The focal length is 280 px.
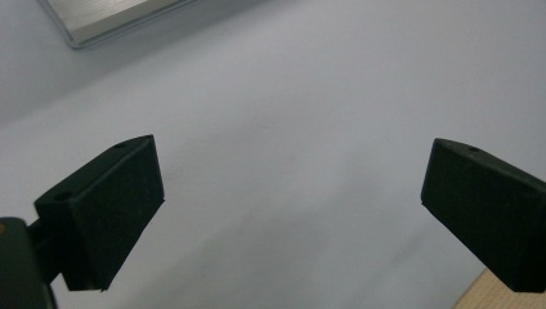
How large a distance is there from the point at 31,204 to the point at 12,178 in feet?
0.075

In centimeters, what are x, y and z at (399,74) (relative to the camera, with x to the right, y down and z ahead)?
(8.6, -5.5, 18.9)

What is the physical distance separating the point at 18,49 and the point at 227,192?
0.201m

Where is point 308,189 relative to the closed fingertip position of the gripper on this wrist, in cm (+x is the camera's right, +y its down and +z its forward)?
(0.8, 1.6, 3.2)

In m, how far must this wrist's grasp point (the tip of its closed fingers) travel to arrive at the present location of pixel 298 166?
0.040

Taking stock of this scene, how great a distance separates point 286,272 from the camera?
0.122 meters

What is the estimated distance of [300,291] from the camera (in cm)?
11.8

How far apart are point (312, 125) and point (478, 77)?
0.123 m

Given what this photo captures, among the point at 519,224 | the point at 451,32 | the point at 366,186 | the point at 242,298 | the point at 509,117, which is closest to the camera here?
the point at 519,224

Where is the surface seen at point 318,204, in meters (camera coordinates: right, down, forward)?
(0.023, 0.025, 0.140)

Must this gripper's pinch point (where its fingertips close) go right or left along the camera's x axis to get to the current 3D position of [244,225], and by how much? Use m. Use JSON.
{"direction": "left", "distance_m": 0.024}

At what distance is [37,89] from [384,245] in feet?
0.758

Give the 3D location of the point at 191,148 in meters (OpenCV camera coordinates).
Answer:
(-0.046, -0.003, 0.158)

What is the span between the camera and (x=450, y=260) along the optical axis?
0.410 ft

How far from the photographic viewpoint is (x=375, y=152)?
156mm

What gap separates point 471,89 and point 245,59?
0.502 feet

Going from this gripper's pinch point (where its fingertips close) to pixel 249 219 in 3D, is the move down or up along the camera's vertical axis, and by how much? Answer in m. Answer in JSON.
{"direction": "down", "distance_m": 0.029}

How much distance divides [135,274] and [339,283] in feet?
0.291

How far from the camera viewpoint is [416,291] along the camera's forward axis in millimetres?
118

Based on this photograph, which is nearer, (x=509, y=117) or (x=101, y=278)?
(x=101, y=278)

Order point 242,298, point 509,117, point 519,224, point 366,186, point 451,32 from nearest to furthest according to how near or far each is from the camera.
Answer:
point 519,224 → point 242,298 → point 366,186 → point 509,117 → point 451,32

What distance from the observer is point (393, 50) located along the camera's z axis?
0.663 feet

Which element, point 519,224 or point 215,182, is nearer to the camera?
point 519,224

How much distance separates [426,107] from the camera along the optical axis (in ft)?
0.569

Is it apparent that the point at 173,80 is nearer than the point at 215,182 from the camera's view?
No

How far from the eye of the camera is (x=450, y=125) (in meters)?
0.166

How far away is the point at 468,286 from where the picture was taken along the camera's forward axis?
0.121 meters
